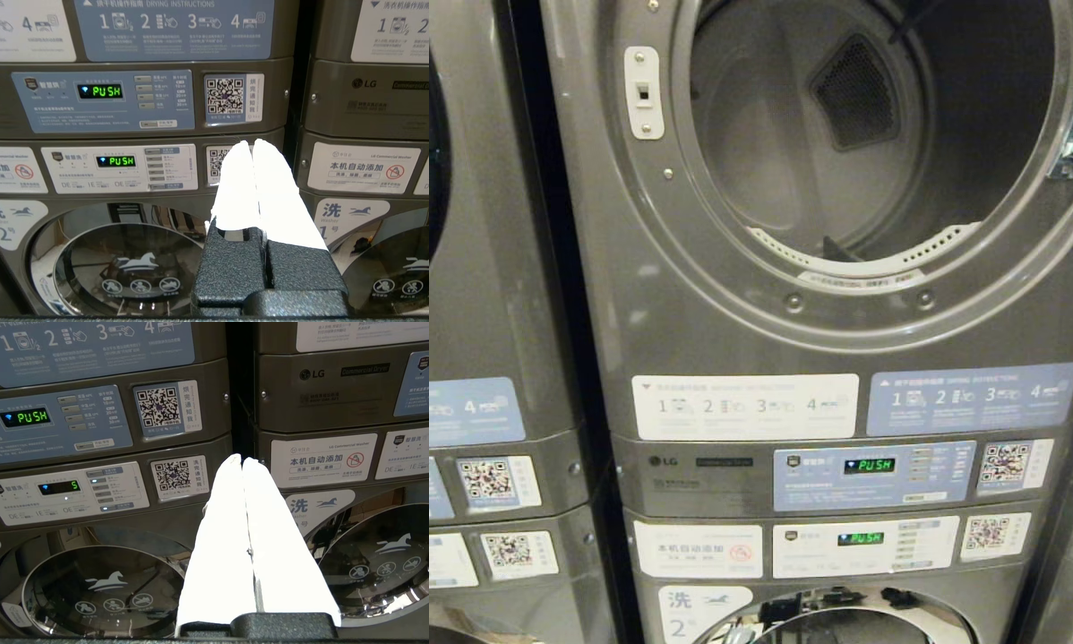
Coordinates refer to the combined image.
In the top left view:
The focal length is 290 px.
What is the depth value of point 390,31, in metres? 0.419 metres.
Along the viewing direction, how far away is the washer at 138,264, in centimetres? 73.9 centimetres.
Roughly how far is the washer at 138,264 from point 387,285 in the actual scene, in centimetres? 65.5 centimetres.
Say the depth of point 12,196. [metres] 0.608 metres.
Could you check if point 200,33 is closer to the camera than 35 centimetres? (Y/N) N.
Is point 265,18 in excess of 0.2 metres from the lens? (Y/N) Y.
